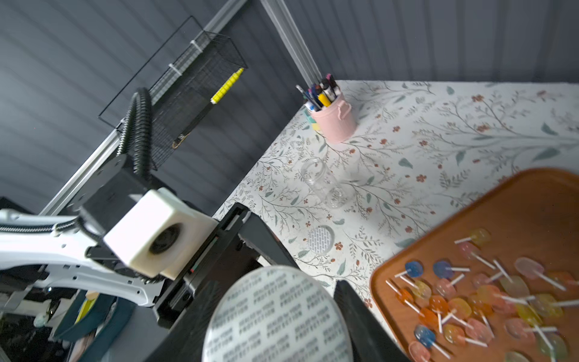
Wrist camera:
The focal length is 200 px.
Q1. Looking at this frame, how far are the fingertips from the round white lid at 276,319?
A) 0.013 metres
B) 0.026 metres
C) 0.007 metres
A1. B)

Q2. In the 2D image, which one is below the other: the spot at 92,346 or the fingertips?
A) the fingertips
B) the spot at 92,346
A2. B)

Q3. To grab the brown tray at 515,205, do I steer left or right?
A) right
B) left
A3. A)

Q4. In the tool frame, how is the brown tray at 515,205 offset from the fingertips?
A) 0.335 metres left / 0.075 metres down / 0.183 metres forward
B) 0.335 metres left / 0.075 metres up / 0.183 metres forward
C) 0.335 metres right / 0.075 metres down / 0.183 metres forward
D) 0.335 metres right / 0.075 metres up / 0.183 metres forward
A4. C)

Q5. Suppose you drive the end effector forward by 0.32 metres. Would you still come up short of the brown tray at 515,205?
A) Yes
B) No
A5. B)

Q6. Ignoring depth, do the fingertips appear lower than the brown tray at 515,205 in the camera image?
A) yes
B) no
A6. A)

